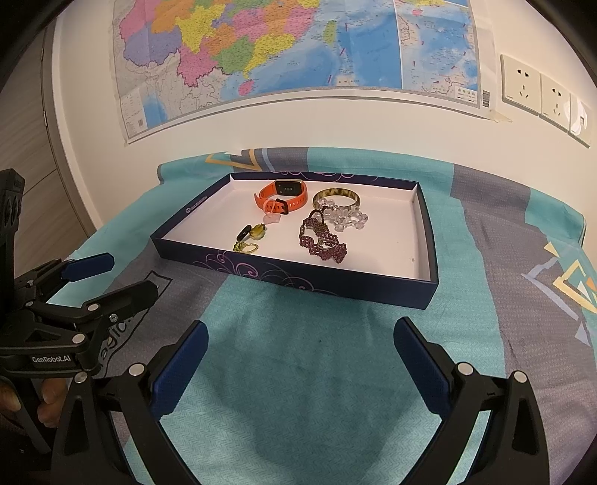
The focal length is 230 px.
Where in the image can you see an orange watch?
[282, 194]

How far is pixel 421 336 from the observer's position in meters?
0.09

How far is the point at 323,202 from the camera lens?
299 millimetres

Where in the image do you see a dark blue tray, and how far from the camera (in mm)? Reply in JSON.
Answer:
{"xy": [299, 278], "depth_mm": 182}

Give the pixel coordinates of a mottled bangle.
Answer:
[336,196]

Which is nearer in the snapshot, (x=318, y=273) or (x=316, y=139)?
(x=318, y=273)

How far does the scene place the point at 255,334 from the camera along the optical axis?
0.16 m

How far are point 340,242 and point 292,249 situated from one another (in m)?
0.05

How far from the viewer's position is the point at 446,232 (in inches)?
8.95

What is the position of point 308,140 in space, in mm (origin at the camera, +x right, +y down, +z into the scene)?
(15, -211, 374)

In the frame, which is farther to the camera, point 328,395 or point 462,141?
point 462,141

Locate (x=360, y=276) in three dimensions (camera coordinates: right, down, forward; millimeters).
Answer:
(43, 13, 158)

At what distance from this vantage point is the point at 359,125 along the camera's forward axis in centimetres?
32.4

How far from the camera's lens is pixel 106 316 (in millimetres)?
89

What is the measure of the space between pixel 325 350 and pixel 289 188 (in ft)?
0.77

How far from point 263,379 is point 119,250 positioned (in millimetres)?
310

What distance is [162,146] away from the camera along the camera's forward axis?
0.49 metres

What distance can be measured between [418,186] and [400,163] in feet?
0.29

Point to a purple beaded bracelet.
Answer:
(323, 241)

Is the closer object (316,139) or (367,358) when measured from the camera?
(367,358)

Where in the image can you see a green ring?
(246, 246)

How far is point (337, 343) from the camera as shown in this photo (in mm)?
152
